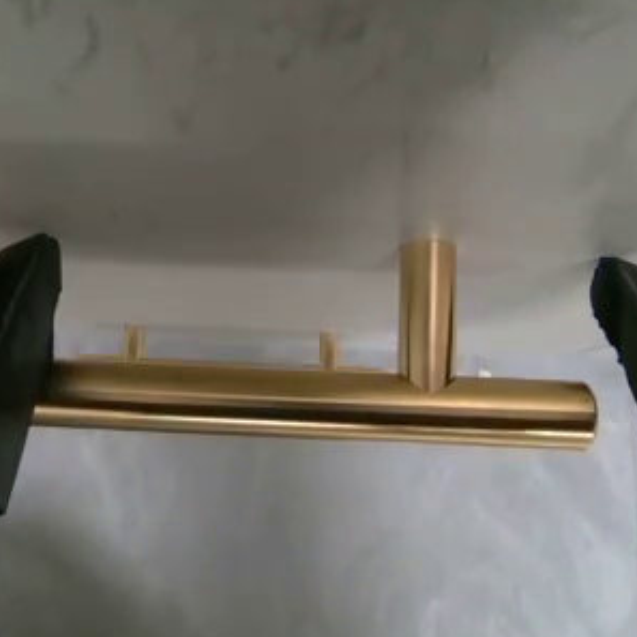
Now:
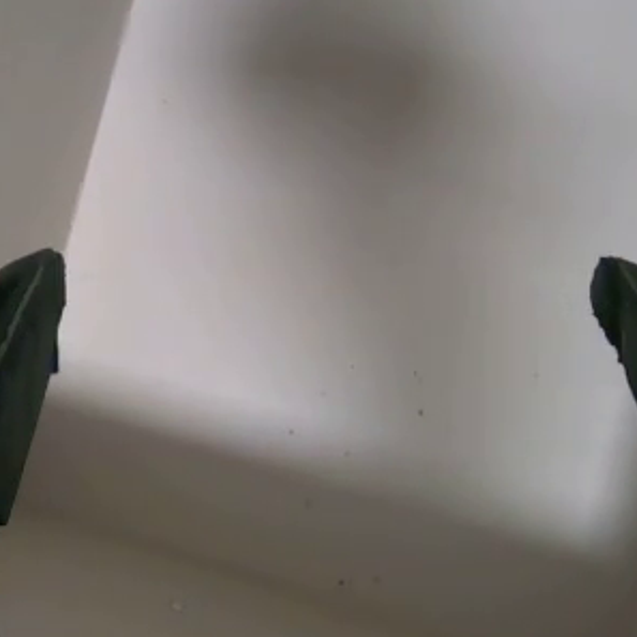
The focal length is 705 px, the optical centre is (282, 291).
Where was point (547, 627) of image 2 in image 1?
out of view
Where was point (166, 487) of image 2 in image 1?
out of view
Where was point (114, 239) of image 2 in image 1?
out of view
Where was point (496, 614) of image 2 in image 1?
out of view
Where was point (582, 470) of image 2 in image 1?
out of view
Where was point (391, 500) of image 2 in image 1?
out of view
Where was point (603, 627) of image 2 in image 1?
out of view
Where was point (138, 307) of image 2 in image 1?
out of view
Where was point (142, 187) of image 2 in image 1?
out of view
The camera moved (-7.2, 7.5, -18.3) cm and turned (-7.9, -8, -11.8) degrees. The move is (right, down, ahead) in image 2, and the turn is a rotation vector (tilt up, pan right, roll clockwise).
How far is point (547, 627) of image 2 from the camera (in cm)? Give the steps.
In image 1: out of view, so can't triangulate
Depth ≈ 33.9 cm
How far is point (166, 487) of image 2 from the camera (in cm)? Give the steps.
In image 1: out of view, so can't triangulate
Depth ≈ 36.3 cm
